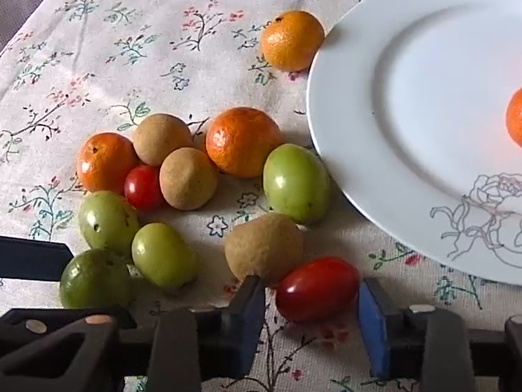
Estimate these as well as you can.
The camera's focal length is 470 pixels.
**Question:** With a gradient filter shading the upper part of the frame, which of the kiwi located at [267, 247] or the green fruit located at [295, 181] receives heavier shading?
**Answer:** the green fruit

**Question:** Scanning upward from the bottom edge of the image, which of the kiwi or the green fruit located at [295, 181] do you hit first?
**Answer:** the kiwi

